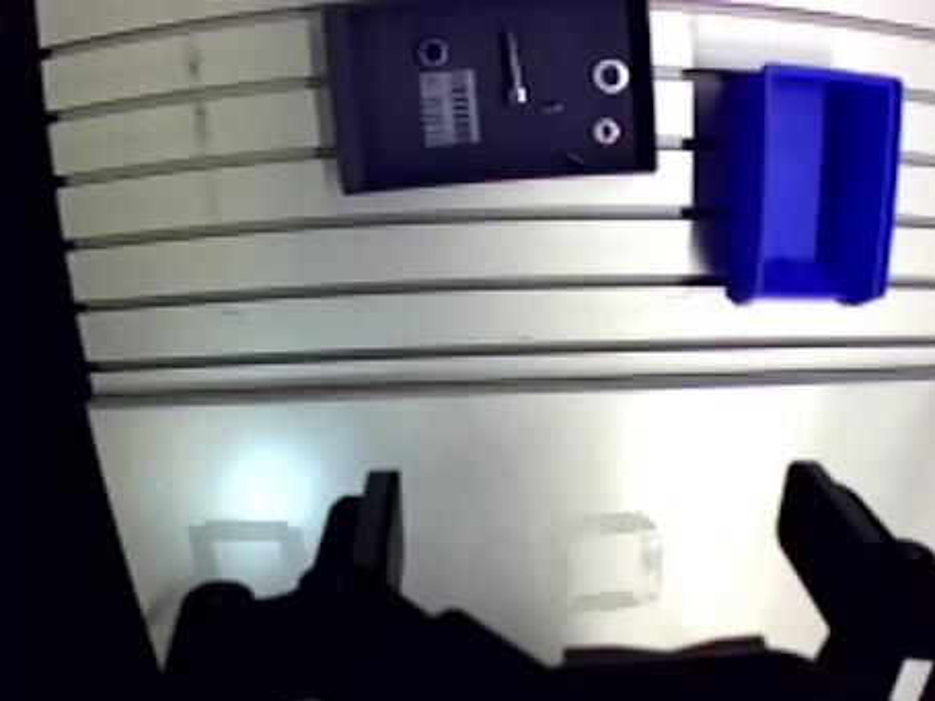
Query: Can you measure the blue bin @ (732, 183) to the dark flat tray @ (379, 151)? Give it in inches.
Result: The distance is about 9.6 inches.
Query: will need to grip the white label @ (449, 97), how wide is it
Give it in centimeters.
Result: I'd say 3.8 centimeters.
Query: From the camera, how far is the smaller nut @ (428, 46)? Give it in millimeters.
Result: It's about 480 millimeters away.
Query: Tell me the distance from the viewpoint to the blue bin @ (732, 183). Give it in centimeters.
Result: 51.3 centimeters.
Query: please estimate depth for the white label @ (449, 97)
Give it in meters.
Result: The white label @ (449, 97) sits about 0.500 meters away.
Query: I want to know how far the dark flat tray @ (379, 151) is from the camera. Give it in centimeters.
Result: It's about 51.4 centimeters away.
